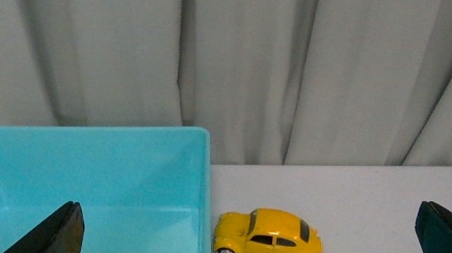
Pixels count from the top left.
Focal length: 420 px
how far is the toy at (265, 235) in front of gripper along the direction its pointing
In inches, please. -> 7.9 inches.
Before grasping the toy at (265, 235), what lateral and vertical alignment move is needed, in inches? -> 1.8 inches to the right; 8.6 inches down.
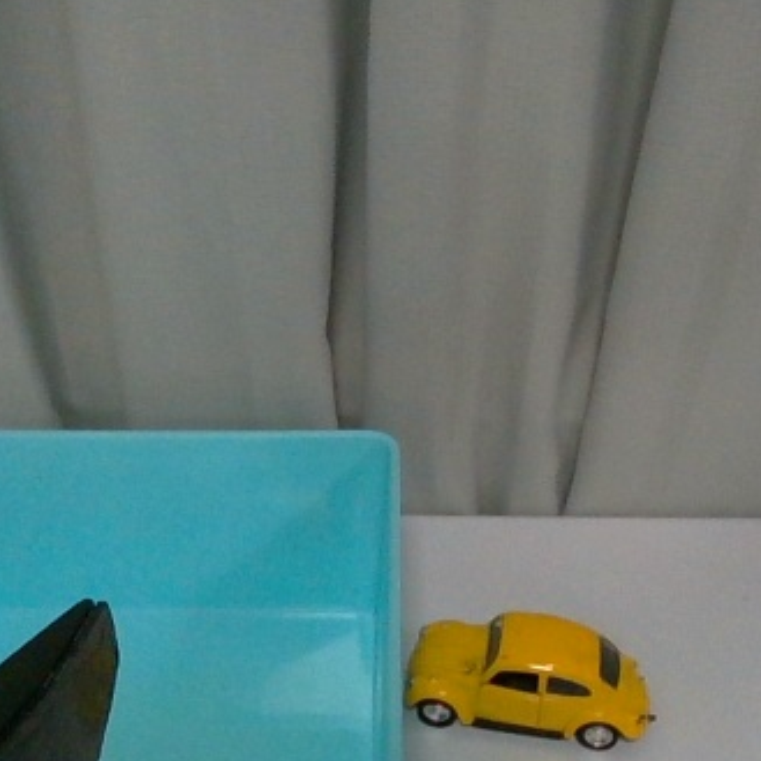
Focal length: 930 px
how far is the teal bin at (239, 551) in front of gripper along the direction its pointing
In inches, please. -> 10.8 inches.
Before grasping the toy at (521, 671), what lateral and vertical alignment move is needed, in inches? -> 1.8 inches to the right; 8.5 inches down.
